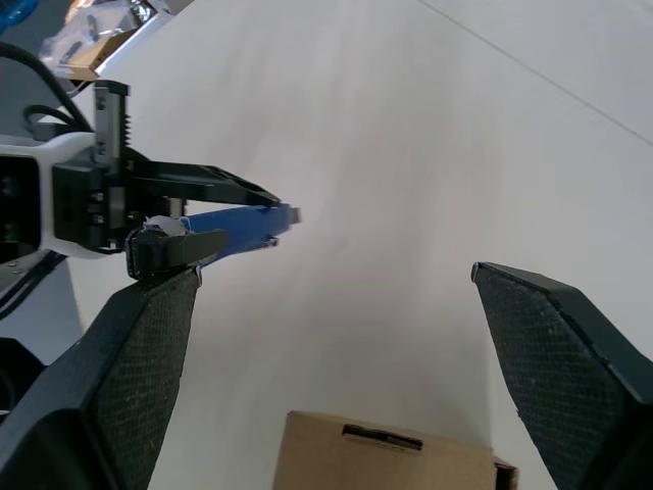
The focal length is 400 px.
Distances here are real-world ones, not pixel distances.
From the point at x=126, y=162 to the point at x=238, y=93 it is 22.9 centimetres.
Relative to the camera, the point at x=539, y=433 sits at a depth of 7.4 centimetres.
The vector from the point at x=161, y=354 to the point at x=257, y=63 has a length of 36.3 centimetres.
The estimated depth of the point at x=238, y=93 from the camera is 37.4 centimetres.
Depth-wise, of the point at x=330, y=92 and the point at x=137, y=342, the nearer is the point at x=137, y=342.
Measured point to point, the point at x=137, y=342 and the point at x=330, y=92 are 30.4 centimetres apart.
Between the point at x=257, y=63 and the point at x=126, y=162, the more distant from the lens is the point at x=257, y=63.
